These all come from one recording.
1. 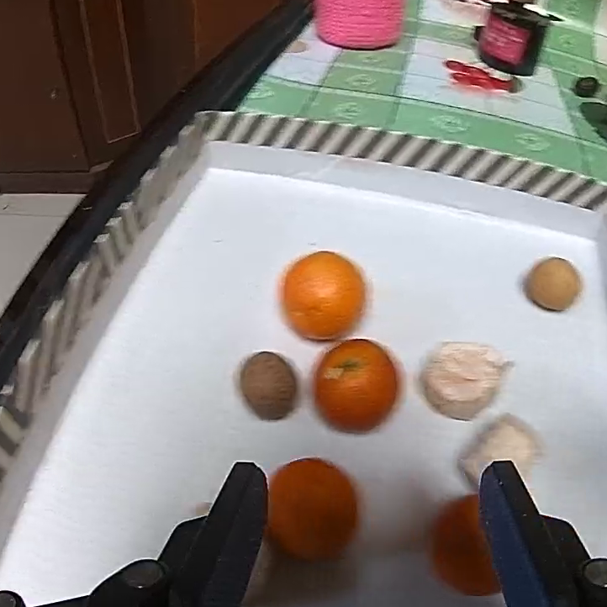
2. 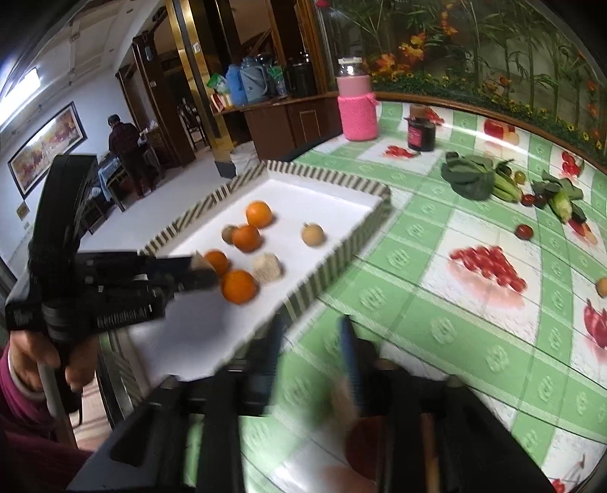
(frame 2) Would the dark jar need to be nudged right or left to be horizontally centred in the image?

left

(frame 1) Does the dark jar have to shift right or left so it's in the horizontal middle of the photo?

left

